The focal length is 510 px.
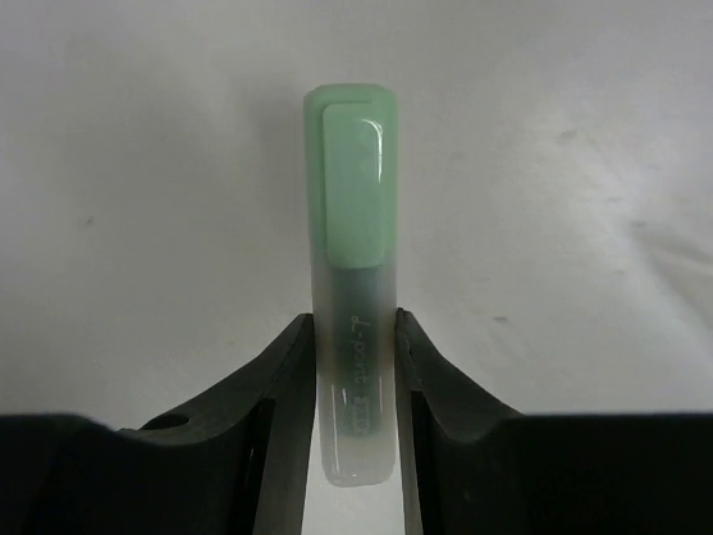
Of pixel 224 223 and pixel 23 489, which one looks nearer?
pixel 23 489

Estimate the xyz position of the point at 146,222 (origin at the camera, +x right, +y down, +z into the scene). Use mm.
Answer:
(-79, -17, 193)

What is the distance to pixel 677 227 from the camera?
18.4 cm

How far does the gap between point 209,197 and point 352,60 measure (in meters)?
0.072

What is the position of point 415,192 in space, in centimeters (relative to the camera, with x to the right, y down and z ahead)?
(2.2, -2.7, 18.5)

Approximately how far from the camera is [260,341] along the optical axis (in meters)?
0.202

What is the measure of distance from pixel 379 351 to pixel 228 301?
8.1cm

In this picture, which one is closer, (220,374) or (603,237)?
(603,237)

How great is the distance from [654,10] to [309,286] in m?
0.156

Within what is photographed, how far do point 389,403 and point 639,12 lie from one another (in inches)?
6.12

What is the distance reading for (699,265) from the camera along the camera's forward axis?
187 mm

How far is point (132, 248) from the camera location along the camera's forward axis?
19.5 cm

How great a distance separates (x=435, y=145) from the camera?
0.593ft

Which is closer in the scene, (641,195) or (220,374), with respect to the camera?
(641,195)

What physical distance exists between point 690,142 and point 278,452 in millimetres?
180

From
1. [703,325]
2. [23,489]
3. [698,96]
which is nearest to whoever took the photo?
[23,489]

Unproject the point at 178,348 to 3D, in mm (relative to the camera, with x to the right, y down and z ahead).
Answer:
(-71, 32, 205)

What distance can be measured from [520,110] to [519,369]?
100mm

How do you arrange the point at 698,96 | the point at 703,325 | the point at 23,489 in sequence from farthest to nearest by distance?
the point at 703,325, the point at 698,96, the point at 23,489

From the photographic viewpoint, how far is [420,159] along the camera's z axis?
0.182 metres

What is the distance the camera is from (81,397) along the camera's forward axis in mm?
212

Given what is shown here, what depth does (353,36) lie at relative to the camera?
6.82 inches

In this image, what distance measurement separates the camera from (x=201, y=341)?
20.3 centimetres
